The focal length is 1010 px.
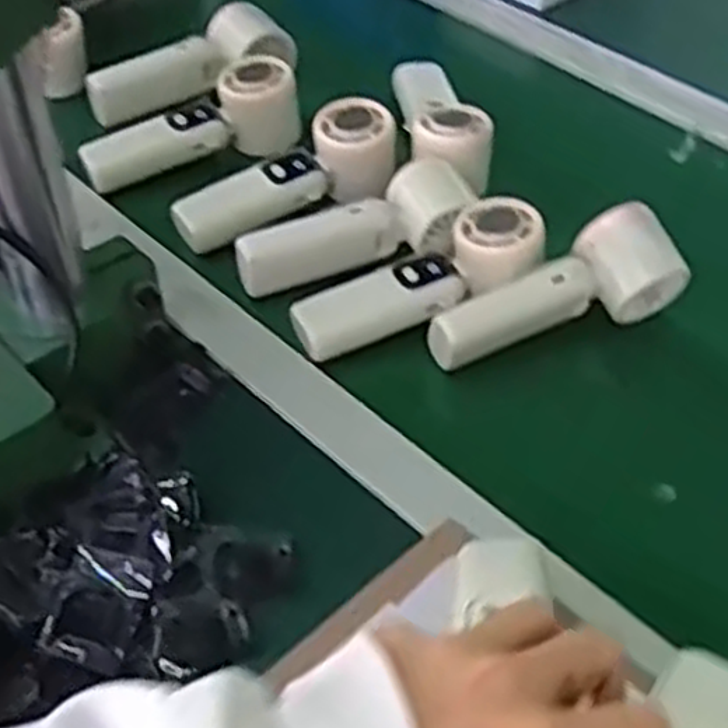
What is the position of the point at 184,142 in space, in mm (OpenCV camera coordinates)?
(-130, -160, 740)

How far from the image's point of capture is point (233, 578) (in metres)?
0.504

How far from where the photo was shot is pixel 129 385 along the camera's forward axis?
0.580 m

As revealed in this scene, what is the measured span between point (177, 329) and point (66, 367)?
9.7 cm

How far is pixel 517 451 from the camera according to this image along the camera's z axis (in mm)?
659

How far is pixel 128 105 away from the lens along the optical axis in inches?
31.50

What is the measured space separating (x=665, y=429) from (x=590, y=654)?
359mm

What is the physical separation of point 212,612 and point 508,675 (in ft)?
0.709

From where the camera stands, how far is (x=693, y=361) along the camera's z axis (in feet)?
2.151

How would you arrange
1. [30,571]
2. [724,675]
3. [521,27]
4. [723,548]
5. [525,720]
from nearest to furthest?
[525,720] → [724,675] → [30,571] → [723,548] → [521,27]

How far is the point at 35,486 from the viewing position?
51.3cm

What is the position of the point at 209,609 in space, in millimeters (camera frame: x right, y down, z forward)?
(-76, 121, 494)

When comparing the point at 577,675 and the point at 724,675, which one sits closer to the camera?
the point at 577,675

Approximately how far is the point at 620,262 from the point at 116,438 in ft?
1.041

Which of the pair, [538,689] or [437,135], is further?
[437,135]

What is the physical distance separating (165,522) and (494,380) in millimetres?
238

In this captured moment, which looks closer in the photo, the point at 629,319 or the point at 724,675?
the point at 724,675

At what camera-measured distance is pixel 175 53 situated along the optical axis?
804 millimetres

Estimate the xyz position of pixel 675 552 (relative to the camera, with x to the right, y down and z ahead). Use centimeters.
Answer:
(20.9, 12.6, 66.8)

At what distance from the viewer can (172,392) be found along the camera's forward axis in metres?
0.589

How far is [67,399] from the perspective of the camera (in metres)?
0.548

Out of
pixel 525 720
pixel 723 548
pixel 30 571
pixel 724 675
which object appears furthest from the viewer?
pixel 723 548

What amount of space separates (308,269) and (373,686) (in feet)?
1.267
